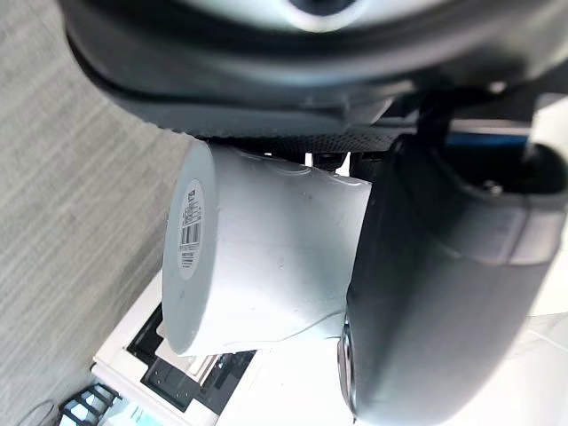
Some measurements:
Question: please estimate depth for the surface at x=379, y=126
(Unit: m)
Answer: Depth: 0.066 metres.

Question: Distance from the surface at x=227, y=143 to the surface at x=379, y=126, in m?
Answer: Looks like 0.045 metres.

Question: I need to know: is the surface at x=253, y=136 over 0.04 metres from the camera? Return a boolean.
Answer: true

